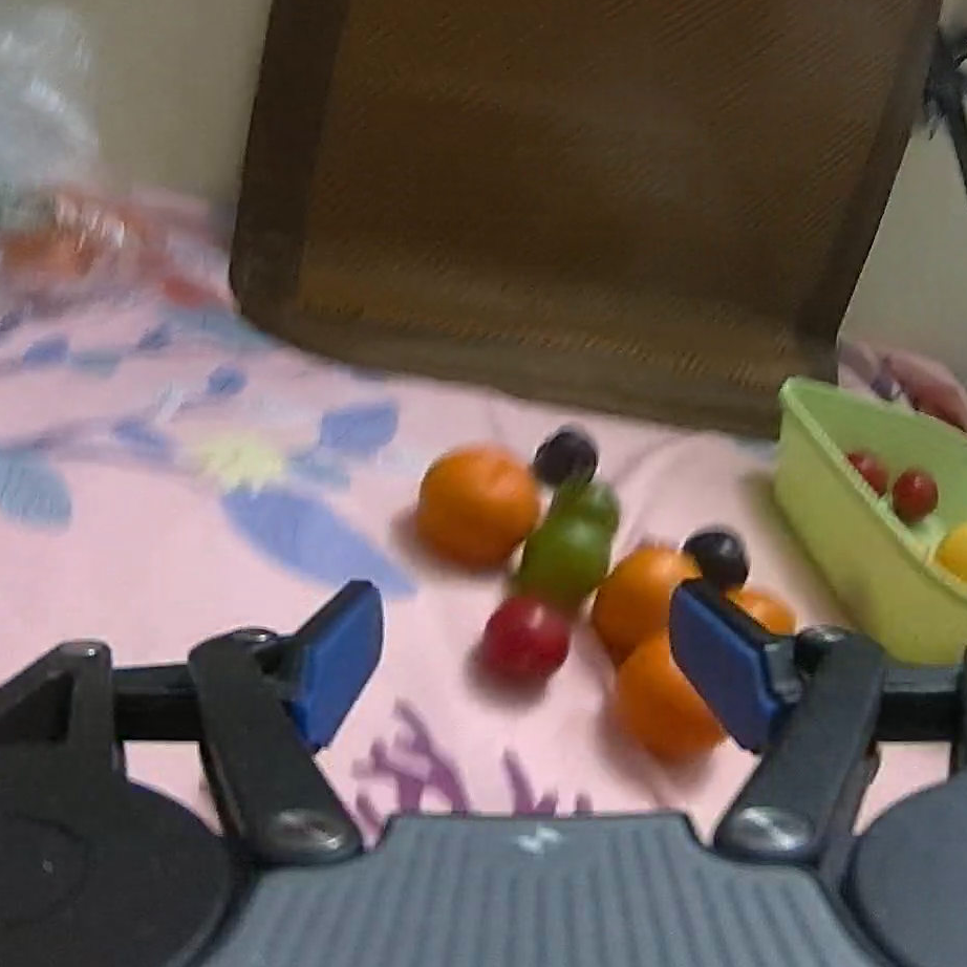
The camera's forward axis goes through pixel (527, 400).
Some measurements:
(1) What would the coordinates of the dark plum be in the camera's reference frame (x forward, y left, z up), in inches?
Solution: (12.6, -0.4, -0.6)
